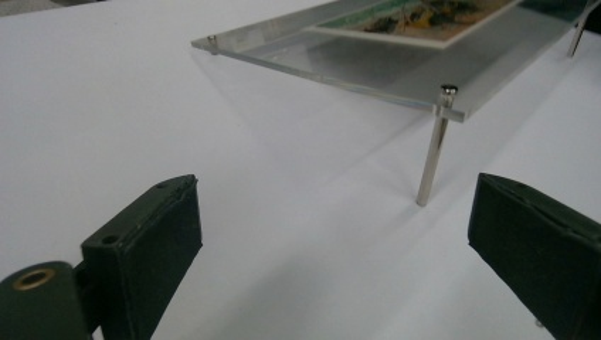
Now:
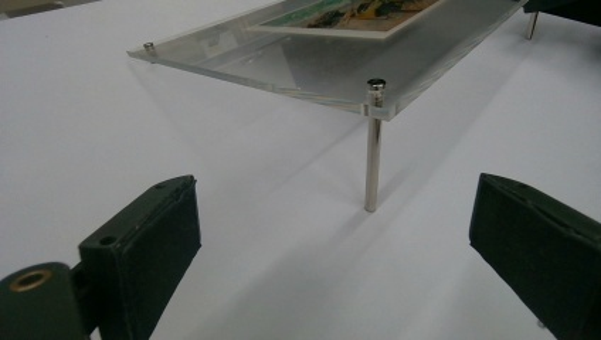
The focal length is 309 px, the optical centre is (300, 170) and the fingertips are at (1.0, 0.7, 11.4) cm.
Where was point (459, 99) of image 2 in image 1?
[504, 110]
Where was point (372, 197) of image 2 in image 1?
[425, 192]
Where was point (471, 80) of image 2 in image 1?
[514, 92]
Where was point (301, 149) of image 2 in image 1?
[356, 144]
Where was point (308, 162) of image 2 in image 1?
[363, 156]
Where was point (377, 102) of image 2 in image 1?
[447, 105]
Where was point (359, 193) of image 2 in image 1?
[411, 188]
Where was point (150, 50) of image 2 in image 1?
[213, 42]
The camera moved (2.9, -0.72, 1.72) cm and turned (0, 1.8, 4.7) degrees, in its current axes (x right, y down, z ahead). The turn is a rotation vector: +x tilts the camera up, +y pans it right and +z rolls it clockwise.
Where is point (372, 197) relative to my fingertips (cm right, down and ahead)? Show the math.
In image 1: (425, 192)
Lens distortion: small
Without the rotation = (425, 192) rotated by (0, -1.8, -4.7) degrees = (415, 182)
Disparity in x = 415 - 372 = 43 px
Pixels from centre = 415 - 300 = 115 px
Depth = (focal length × move right - pixels from centre × move ahead) / disparity = (309 × 2.9 - 115 × 1.72) / 43 = (896.1 - 197.8) / 43 = 698.3 / 43 = 16.2 cm
Right of the camera = (x - centre x) × depth / focal length = (372 - 300) × 16.2 / 309 = 3.8 cm
Down from the camera = (y - centre y) × depth / focal length = (197 - 170) × 16.2 / 309 = 1.4 cm
Offset = (right, down, depth) - fingertips = (3.8, 1.4, 16.2) - (1.0, 0.7, 11.4) = (2.8, 0.7, 4.8) cm
Between the fingers? no
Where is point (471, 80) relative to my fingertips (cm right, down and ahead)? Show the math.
In image 1: (514, 92)
Lens distortion: small
Without the rotation = (514, 92) rotated by (0, -1.8, -4.7) degrees = (493, 77)
Disparity in x = 493 - 471 = 22 px
Pixels from centre = 493 - 300 = 193 px
Depth = (focal length × move right - pixels from centre × move ahead) / disparity = (309 × 2.9 - 193 × 1.72) / 22 = (896.1 - 331.96) / 22 = 564.14 / 22 = 25.6 cm
Right of the camera ≈ 14.3 cm
Down from the camera ≈ -7.6 cm
Offset = (right, down, depth) - fingertips = (14.3, -7.6, 25.6) - (1.0, 0.7, 11.4) = (13.3, -8.3, 14.2) cm
Between the fingers? no
